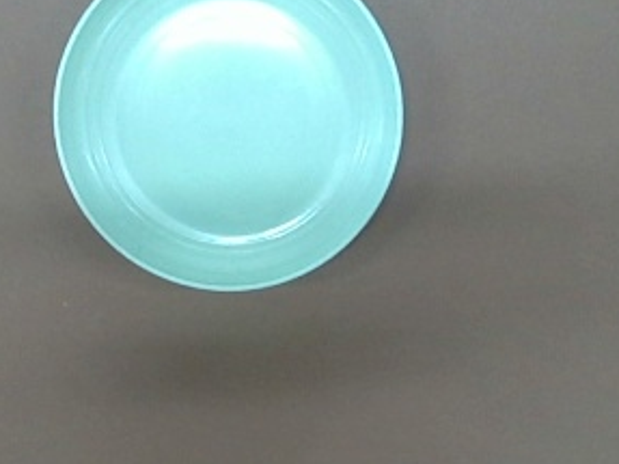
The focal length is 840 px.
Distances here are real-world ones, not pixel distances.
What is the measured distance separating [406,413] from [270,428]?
8.8 centimetres

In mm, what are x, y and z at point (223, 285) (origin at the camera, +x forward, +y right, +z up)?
(492, -52, -32)

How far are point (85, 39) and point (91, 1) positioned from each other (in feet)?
0.104

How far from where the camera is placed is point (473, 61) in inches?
19.50

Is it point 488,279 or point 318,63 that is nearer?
point 318,63

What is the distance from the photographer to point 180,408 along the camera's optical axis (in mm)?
533

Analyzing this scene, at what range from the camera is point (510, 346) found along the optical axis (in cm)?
53.4

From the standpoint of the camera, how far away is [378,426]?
1.775 feet

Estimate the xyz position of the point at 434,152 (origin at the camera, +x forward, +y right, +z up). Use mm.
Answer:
(506, 73, 47)

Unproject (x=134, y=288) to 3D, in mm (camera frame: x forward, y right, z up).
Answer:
(515, -110, -35)

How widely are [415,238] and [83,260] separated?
0.205 meters

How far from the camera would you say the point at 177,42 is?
0.479 meters

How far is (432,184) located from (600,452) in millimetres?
209

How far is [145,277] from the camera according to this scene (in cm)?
51.4

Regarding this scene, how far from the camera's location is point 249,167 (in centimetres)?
49.5

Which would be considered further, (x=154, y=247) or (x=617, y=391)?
(x=617, y=391)

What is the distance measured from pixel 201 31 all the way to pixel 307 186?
4.28 inches

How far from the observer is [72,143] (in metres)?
0.471

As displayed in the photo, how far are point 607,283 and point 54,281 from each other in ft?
1.119

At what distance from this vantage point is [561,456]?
55.2cm

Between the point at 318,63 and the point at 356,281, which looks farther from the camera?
the point at 356,281
